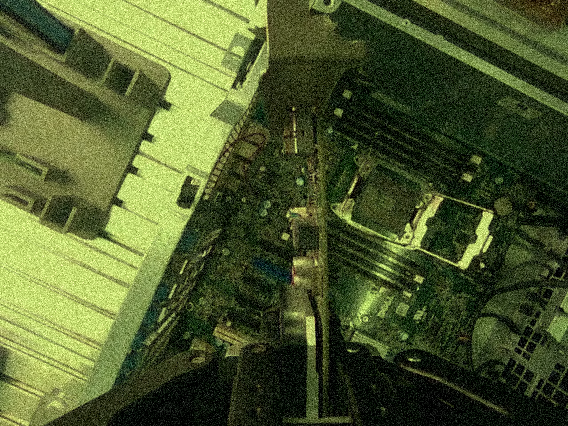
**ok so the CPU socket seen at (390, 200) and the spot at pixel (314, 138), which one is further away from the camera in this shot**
The CPU socket seen at (390, 200)

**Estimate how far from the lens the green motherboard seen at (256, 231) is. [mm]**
370 mm

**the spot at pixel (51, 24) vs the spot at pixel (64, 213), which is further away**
The spot at pixel (64, 213)

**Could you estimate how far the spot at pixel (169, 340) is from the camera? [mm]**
365 mm

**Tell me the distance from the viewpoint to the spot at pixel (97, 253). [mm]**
391 mm

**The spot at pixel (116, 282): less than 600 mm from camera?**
Yes

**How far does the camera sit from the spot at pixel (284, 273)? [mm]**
366 mm

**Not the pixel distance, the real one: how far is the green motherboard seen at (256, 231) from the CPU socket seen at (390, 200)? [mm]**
145 mm

